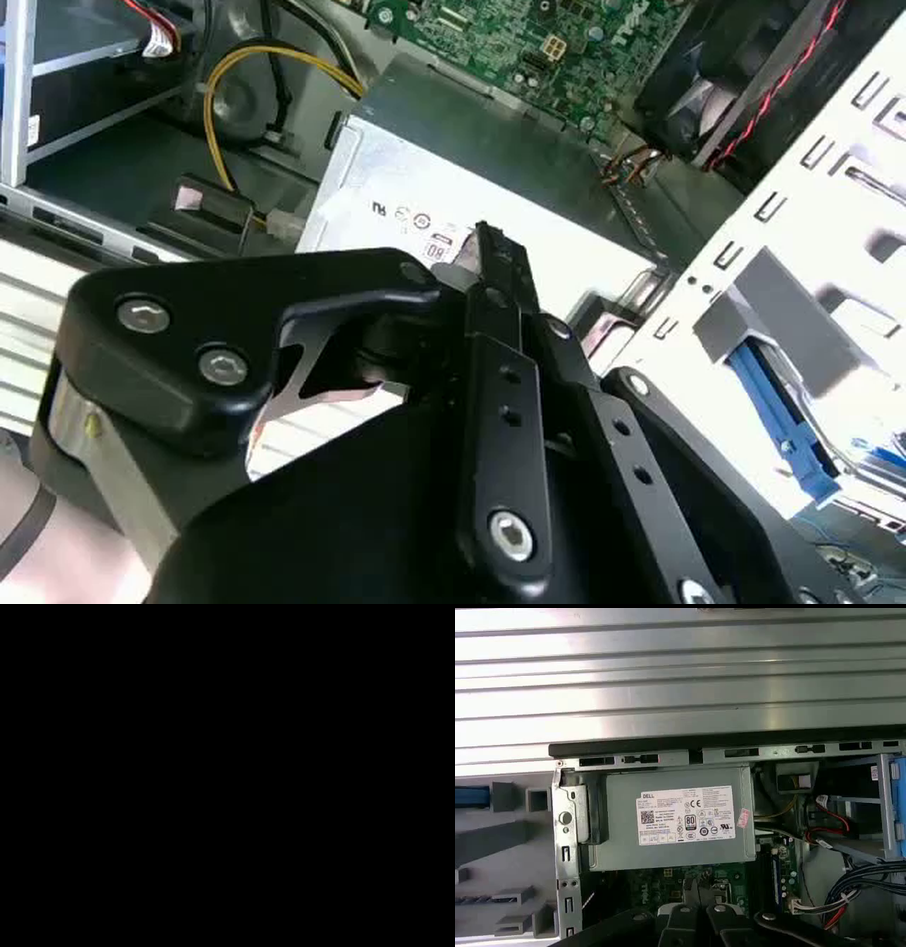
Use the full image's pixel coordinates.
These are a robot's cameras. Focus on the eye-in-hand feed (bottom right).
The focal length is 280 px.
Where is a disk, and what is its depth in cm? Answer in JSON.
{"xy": [470, 796], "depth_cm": 30.3}
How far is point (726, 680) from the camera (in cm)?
38.6
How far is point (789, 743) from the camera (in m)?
0.215
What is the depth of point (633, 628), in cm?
38.4
